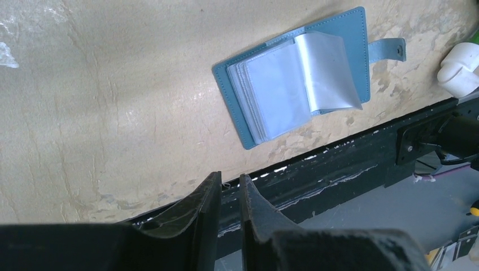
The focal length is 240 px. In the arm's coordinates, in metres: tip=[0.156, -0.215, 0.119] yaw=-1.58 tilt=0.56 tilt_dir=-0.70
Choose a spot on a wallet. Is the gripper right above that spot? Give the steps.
Wallet: pixel (296, 79)
Where the gripper would land: (193, 118)
Error right in the image ≈ 0.105 m
Error up in the image ≈ 0.036 m
Image right, in the arm's axes = (cos(yaw), sin(yaw)) = (cos(-1.58), sin(-1.58)) = (-0.009, -1.000)
Image up, in the arm's axes = (-sin(yaw), cos(yaw)) = (1.000, -0.009)
Move = error right × image right + error up × image up = 0.105 × (-0.009, -1.000) + 0.036 × (1.000, -0.009) = (0.035, -0.105) m
New position = tip + move = (0.156, -0.215) + (0.035, -0.105) = (0.191, -0.320) m
Length of the move = √(0.035² + (-0.105)²) = 0.111 m
Lined up (within 0.02 m)? 0.111 ≥ 0.02, so no
